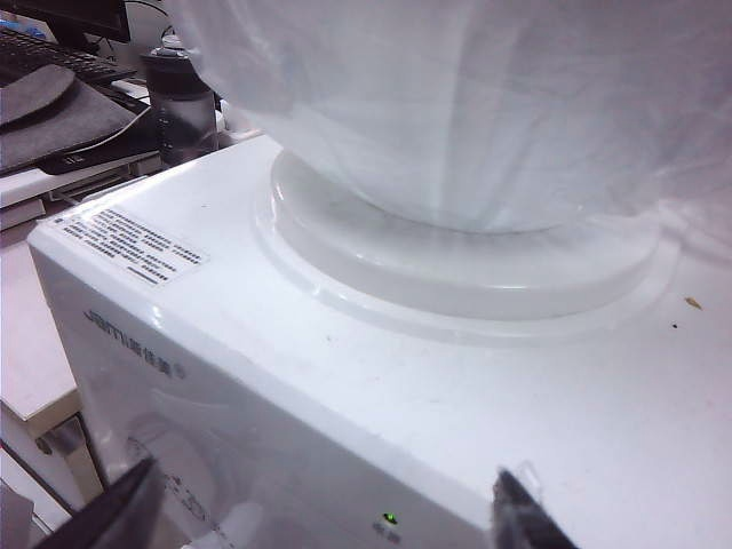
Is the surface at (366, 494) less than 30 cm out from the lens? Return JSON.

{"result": true}

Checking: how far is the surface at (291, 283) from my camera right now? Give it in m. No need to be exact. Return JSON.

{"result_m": 0.22}

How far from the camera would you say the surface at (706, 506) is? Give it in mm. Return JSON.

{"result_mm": 146}

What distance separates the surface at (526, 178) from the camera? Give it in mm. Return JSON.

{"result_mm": 160}

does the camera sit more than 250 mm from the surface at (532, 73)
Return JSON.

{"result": false}

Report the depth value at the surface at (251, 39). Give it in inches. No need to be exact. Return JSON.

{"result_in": 6}

